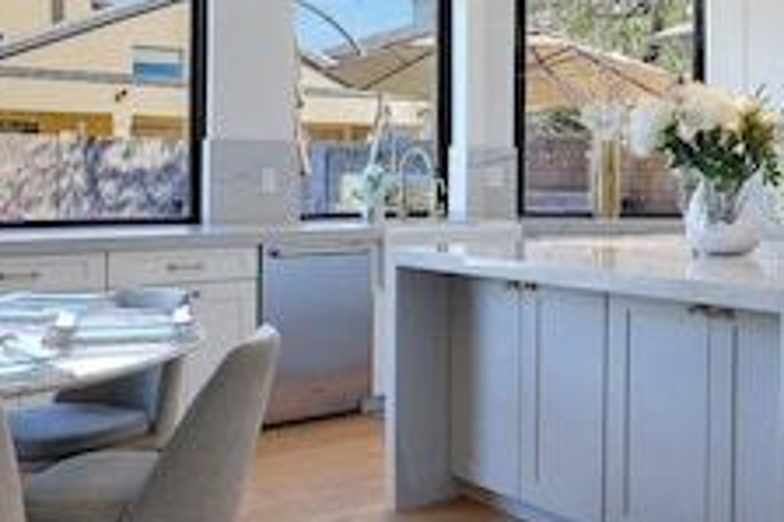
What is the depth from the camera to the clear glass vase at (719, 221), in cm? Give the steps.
Edge pixels: (683, 216), (765, 216)
Actual span parallel to the image plane: about 23.4 cm
Span in pixels = 765 - 683 = 82 px
Focal length: about 990 px
Depth = focal length * actual span / span in pixels = 990 * 23.4 / 82 = 282.5 cm
